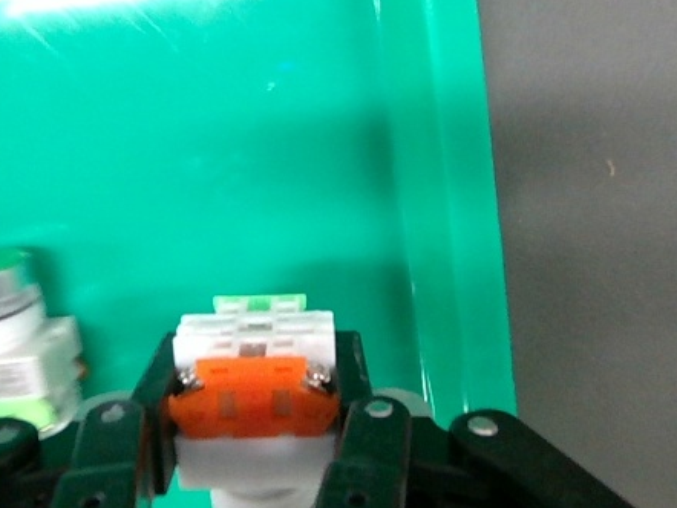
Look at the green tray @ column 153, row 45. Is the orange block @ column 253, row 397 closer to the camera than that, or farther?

closer

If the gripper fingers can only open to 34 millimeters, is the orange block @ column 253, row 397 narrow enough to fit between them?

Yes

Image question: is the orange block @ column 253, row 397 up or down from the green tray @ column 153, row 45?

down

